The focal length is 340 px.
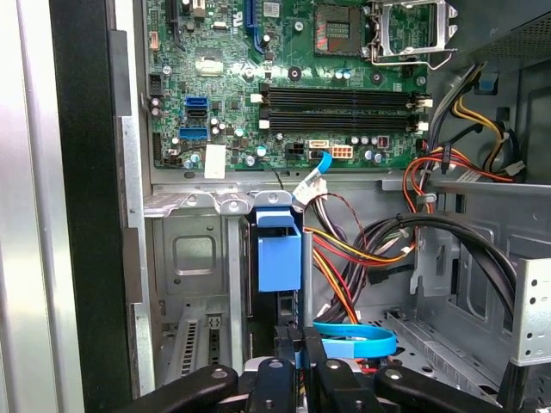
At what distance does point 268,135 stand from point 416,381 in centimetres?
23.1

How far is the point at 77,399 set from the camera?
13.7 cm

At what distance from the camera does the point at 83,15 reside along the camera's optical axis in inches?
4.78

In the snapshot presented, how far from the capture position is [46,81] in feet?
0.401

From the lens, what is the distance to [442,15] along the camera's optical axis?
284 mm

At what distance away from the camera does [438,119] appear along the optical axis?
31.0 centimetres

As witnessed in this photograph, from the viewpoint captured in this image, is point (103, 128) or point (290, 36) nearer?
point (103, 128)

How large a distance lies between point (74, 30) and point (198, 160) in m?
0.162

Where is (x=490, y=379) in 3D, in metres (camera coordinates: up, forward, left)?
(-0.121, 0.243, -0.155)

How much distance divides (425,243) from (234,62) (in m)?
0.221

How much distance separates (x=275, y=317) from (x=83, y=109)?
0.123 m

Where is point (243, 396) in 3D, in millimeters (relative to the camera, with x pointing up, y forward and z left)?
(-55, 101, 10)

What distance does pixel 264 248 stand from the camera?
16.0cm

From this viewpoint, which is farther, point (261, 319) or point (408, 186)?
point (408, 186)

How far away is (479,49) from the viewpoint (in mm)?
268

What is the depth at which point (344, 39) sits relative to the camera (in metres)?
0.295

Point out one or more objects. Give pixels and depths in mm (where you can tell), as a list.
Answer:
- flat blue data cable [357, 344]
- disk [281, 259]: 162 mm

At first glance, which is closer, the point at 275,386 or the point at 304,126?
the point at 275,386
